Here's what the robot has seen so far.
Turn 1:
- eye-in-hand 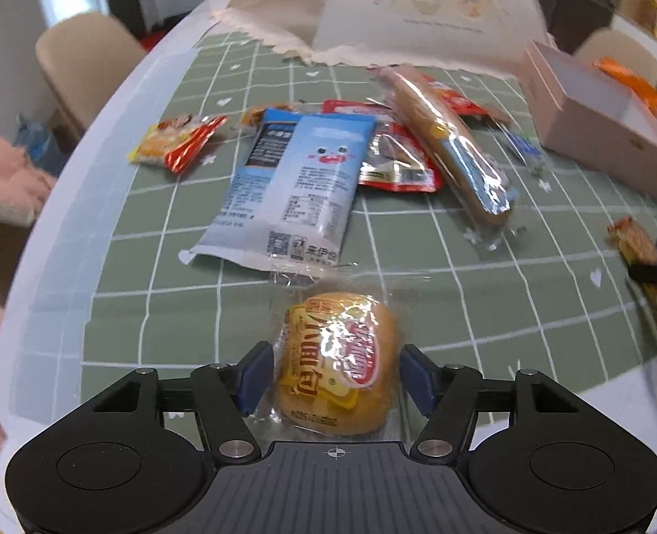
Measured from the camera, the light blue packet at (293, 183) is 21.3 cm away.
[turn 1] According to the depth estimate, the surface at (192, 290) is 19.6 cm from the camera.
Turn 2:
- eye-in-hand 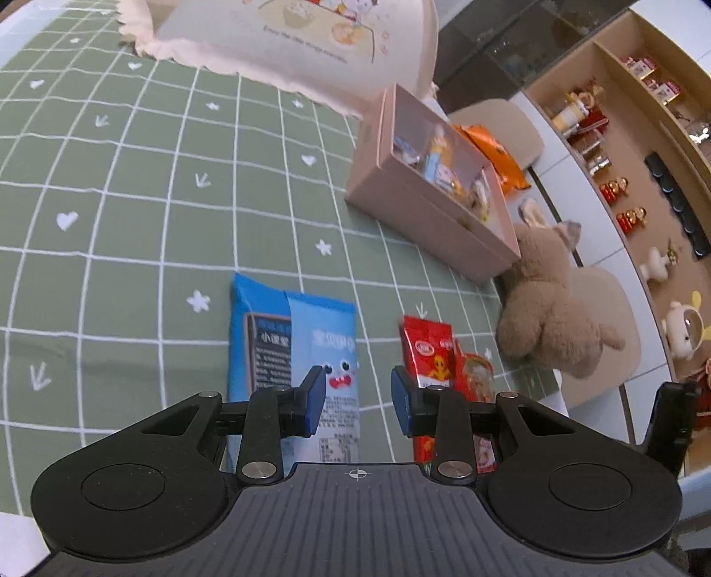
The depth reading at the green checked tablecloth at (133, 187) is 18.3 cm.
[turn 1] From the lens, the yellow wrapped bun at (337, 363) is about 12.8 cm away.
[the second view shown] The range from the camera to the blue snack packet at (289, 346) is 19.0 cm.
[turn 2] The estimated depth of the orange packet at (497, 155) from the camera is 46.1 cm.
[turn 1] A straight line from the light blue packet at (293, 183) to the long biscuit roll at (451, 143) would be 11.8 cm long.
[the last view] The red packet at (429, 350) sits 27.3 cm from the camera.
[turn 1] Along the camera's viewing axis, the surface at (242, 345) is 17.8 cm out.
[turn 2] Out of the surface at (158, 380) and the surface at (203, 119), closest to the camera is the surface at (158, 380).
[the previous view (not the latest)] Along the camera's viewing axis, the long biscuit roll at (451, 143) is 22.3 cm out.
